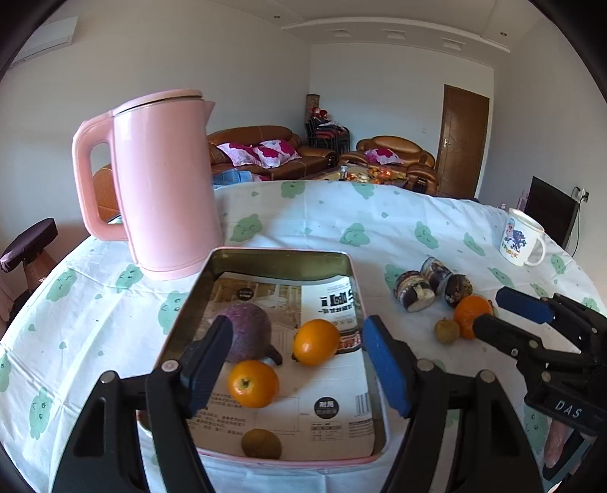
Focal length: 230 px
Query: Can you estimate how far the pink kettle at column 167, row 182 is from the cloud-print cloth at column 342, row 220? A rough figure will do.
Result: 11 in
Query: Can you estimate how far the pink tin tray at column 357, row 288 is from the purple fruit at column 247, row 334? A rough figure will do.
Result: 4 in
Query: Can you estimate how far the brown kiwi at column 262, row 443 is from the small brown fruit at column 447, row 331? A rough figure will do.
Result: 8 in
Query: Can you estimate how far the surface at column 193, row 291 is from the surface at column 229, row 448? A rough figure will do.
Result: 5 in
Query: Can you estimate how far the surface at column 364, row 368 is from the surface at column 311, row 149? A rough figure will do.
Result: 143 in
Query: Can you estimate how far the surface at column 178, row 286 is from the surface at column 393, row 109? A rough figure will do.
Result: 176 in
